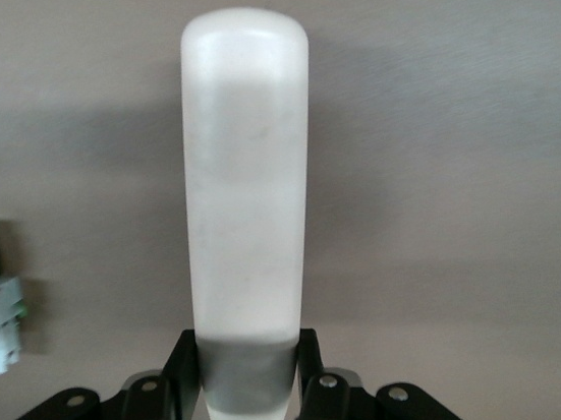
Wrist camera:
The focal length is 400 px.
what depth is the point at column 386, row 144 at around 18.7cm
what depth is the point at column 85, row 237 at around 20.8cm
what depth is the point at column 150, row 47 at around 18.1cm
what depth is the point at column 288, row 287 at around 13.5cm
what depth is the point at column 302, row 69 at around 11.9cm
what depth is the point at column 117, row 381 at around 23.2cm
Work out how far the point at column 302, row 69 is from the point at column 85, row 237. around 15.4cm
